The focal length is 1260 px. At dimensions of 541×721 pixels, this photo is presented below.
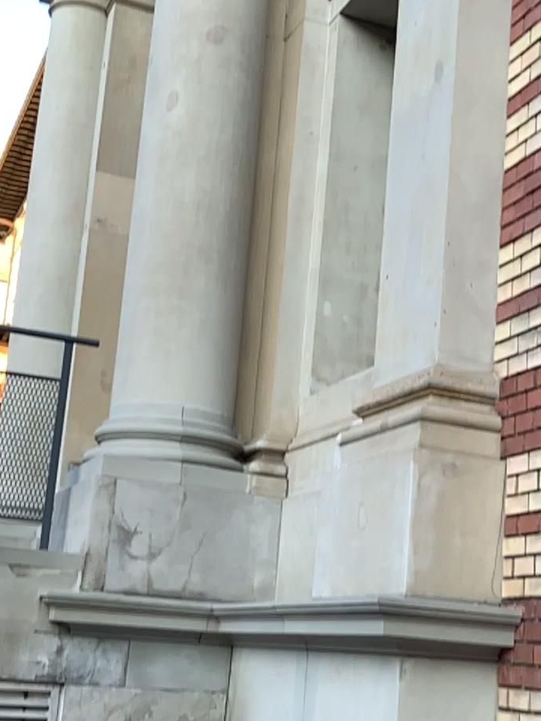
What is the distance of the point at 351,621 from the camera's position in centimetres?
419

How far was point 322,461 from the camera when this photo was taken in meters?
4.74

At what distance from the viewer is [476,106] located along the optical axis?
4.54 metres

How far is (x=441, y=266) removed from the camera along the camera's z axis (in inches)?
177

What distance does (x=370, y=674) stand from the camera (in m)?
4.13

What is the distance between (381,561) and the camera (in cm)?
420

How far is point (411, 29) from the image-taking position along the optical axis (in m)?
5.03

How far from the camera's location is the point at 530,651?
386 cm

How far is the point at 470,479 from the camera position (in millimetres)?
4182
